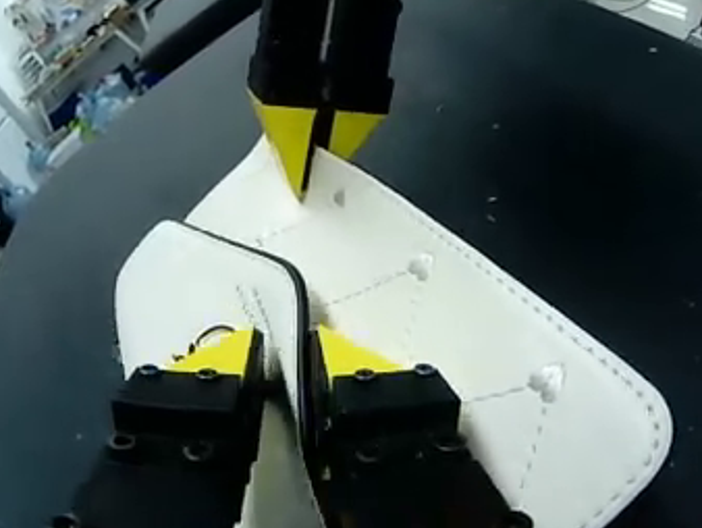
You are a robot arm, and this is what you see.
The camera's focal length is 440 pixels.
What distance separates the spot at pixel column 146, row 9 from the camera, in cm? 356.4
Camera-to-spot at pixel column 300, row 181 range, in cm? 16.3
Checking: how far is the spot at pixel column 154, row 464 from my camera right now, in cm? 6.9
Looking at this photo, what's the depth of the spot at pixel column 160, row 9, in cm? 142.3
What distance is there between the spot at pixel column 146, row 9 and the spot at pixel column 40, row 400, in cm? 462.8
